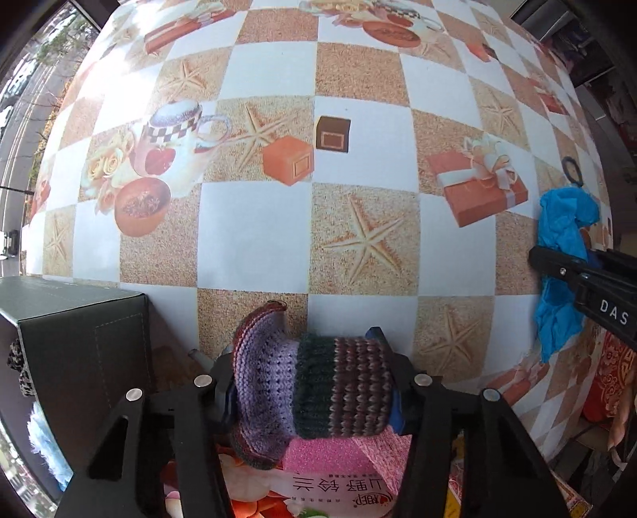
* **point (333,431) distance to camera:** 7.6 centimeters
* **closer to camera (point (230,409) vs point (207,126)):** Point (230,409)
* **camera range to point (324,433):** 7.7 centimeters
